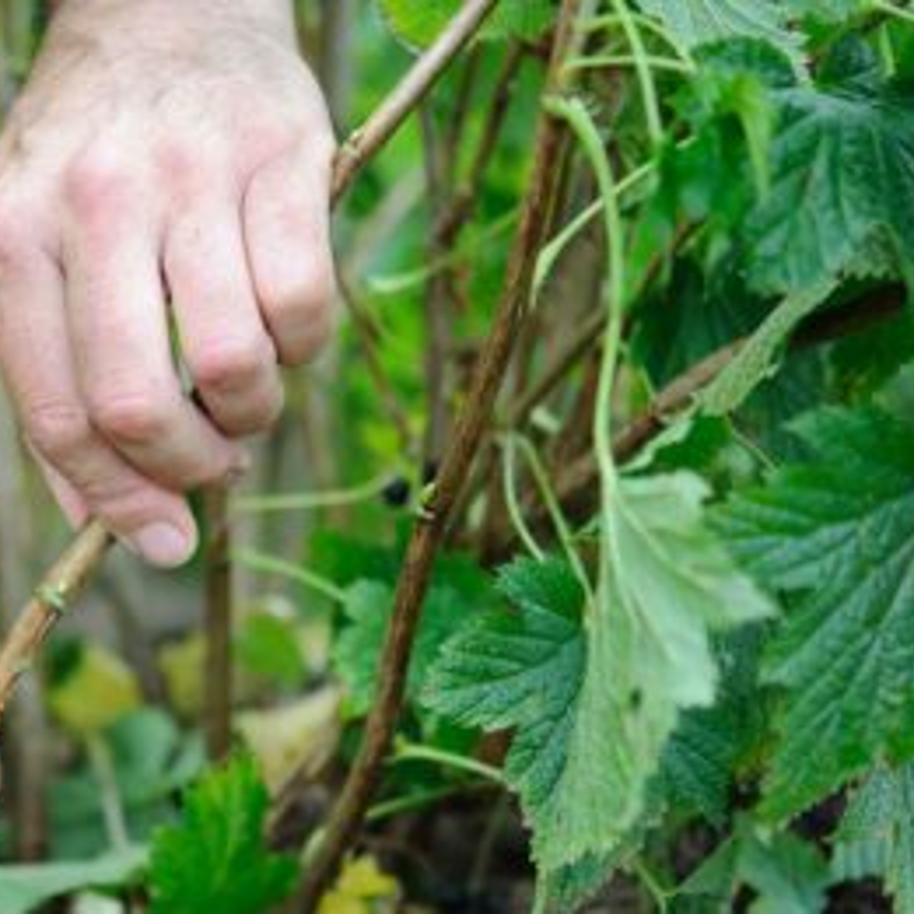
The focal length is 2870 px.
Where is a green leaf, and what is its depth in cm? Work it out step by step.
Location: (642, 656)
Opposite edges: (583, 856), (695, 478)
Size in the image = √((695 - 583)² + (856 - 478)²) = 394 px
Real size ≈ 8.3 cm
Depth = focal length · real size / size in the image = 2870 · 8.3 / 394 = 60.5 cm
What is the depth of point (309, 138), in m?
0.720
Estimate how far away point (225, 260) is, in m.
0.698
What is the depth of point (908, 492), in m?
0.639
